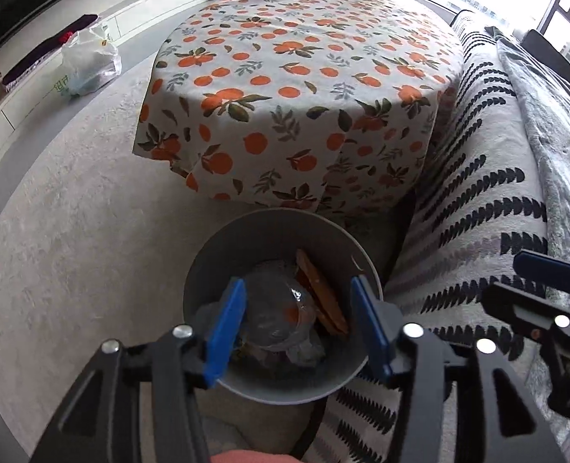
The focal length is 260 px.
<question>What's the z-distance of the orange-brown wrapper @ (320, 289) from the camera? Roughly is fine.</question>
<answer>Looks like 40 cm.</answer>
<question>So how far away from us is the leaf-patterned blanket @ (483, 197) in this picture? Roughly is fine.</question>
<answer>Somewhere near 23 cm.</answer>
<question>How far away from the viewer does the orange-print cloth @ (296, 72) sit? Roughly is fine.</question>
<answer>Approximately 24 cm.</answer>
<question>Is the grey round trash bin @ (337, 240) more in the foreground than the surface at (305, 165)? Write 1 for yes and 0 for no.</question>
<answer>0</answer>
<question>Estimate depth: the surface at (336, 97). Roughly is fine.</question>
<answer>The camera is 22 cm from the surface at (336, 97).</answer>
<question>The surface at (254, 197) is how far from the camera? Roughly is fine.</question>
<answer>28 cm or so.</answer>
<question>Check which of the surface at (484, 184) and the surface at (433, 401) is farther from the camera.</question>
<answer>The surface at (484, 184) lies farther out.</answer>
